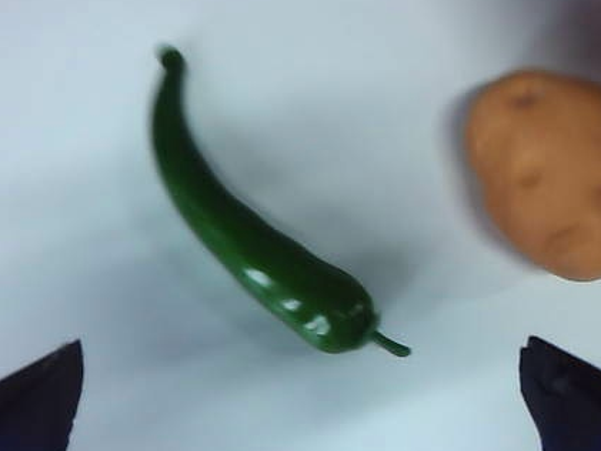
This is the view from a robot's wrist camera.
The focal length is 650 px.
sensor-to-potato located at x=561, y=173 distance: 9.4 inches
the spot at x=374, y=217 z-depth: 11.4 inches
the potato located at x=561, y=173 to the cucumber located at x=251, y=227 dist: 4.6 inches
point-to-point distance the spot at x=373, y=424–the spot at x=267, y=129: 5.5 inches
